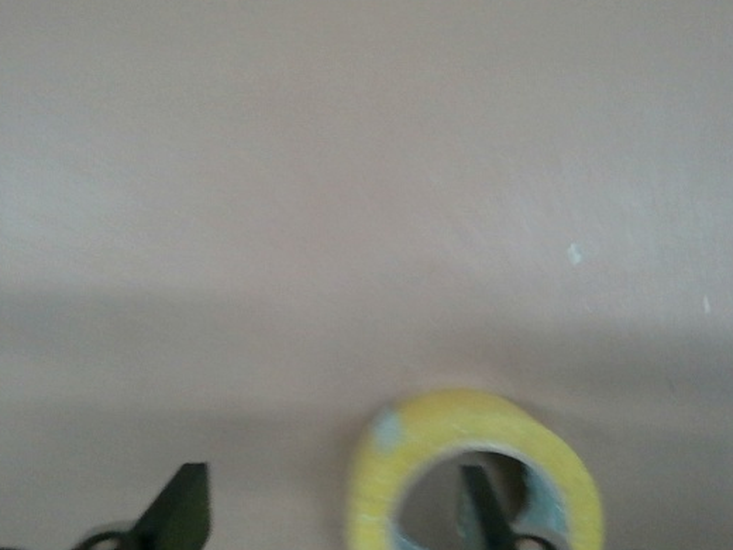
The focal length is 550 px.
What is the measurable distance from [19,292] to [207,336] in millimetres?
96

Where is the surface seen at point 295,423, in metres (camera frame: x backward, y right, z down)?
(-0.273, -0.036, 0.075)

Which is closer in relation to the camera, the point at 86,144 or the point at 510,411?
the point at 510,411

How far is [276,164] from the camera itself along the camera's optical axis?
0.273 m

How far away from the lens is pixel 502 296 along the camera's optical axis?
275 mm

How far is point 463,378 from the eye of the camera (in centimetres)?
27.4

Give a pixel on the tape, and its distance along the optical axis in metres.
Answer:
(391,498), 0.229 metres

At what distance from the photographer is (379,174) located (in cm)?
27.4

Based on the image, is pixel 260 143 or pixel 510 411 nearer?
pixel 510 411

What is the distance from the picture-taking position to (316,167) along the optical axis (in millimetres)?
274

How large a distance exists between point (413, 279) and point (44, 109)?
0.200 metres

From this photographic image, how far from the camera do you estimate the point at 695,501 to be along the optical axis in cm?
27.6

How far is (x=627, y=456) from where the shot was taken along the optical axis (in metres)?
0.276

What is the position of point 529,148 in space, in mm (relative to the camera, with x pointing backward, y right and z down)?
(-275, 81, -63)

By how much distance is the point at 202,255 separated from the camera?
27.2 cm

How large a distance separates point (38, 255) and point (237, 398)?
0.398 ft

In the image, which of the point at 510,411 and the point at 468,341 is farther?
the point at 468,341

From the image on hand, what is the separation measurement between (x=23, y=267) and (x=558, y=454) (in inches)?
10.69
